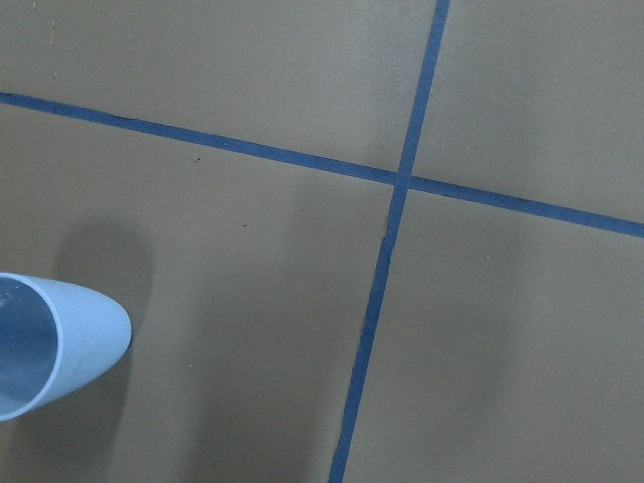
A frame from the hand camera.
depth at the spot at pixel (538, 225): 0.34 meters
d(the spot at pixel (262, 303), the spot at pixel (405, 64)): 0.22 meters
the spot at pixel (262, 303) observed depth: 0.35 meters
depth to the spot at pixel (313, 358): 0.34 meters
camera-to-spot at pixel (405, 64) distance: 0.36 meters
